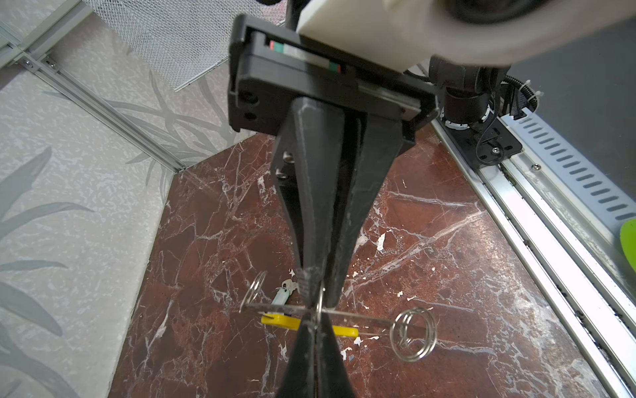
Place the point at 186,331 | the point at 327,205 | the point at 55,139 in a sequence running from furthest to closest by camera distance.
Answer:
1. the point at 55,139
2. the point at 186,331
3. the point at 327,205

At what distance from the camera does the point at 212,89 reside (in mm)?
613

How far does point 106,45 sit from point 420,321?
31.53 inches

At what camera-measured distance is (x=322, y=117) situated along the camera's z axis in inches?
3.46

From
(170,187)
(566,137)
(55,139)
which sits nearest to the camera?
(566,137)

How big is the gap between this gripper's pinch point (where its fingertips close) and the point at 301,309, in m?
0.07

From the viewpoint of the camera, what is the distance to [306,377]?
6.2cm

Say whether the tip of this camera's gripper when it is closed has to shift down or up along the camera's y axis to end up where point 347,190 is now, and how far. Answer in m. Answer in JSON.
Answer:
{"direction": "up", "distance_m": 0.054}

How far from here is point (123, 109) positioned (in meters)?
0.61

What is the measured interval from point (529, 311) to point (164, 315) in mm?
594

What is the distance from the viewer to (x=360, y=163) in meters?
0.09

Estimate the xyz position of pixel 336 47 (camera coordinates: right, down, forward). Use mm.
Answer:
(8, -61, 97)

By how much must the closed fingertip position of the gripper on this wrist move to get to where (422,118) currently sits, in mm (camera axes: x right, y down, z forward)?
(56, -90, 23)

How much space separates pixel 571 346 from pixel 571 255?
94 mm

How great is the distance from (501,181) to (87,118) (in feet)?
2.98

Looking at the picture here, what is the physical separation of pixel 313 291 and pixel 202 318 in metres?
0.42

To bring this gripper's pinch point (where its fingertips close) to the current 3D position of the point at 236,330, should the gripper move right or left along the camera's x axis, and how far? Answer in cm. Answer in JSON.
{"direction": "left", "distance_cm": 13.6}

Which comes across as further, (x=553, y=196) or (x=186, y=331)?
(x=186, y=331)

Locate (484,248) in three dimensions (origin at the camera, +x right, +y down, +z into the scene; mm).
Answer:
(220, 62, 292)

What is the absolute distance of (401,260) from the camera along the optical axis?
1.066 ft

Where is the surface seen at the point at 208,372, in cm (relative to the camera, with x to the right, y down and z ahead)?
(-17.5, 26.3, 35.9)

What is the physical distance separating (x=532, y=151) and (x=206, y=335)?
59.1 centimetres

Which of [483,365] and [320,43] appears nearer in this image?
[320,43]

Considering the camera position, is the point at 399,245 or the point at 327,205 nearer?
the point at 327,205

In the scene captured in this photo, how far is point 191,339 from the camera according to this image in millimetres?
400

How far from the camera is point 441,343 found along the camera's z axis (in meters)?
0.26

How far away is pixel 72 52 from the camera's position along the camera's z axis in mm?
502
